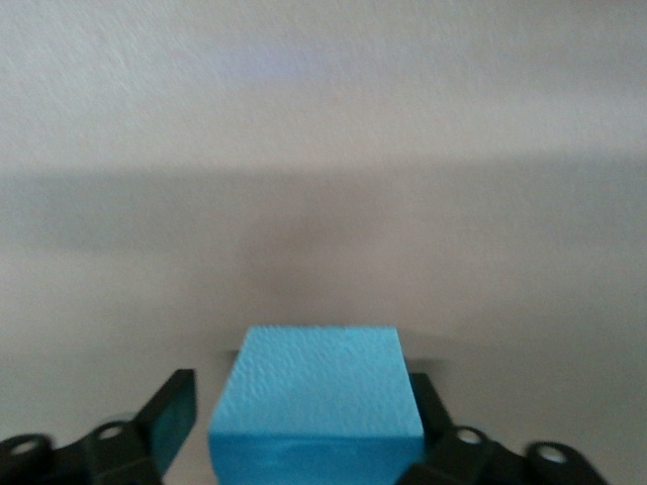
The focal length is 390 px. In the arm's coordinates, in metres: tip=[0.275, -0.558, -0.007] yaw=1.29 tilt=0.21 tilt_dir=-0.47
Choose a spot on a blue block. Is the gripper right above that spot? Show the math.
Blue block: at (317, 409)
Going straight down, the gripper lands at: (302, 390)
Error right in the image: about 0.010 m
Error up in the image: about 0.027 m, after correcting for the viewing angle (in raw pixels, the point is below the landing spot)
Image right, in the arm's axes = (cos(yaw), sin(yaw)) = (cos(1.29), sin(1.29)) = (0.277, 0.961)
Image up, in the arm's axes = (-sin(yaw), cos(yaw)) = (-0.961, 0.277)
Move = error right * image right + error up * image up = 0.010 * (0.277, 0.961) + 0.027 * (-0.961, 0.277) = (-0.023, 0.017) m
Target = tip + move = (0.275, -0.558) + (-0.023, 0.017) = (0.252, -0.541) m
Distance to move = sqrt((-0.023)^2 + 0.017^2) = 0.029 m
Lined up (within 0.02 m)? 0.029 >= 0.02, so no
